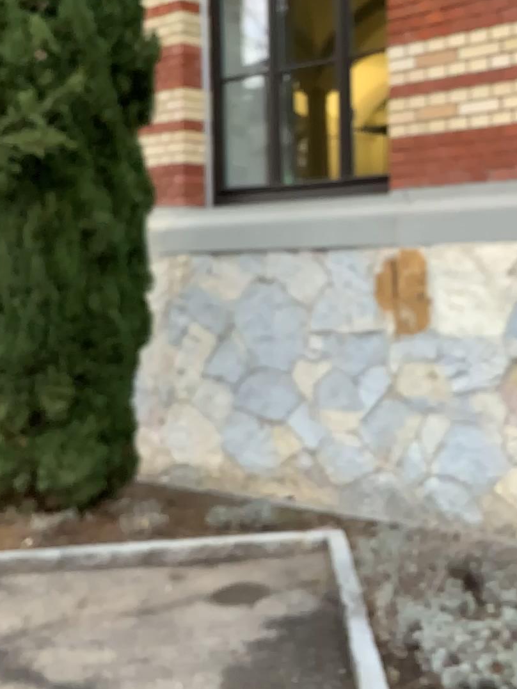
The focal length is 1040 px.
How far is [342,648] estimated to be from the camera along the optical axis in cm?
392

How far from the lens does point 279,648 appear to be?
396 cm

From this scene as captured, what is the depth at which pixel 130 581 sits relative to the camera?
4.95 meters

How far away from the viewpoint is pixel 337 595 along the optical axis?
4.44 meters
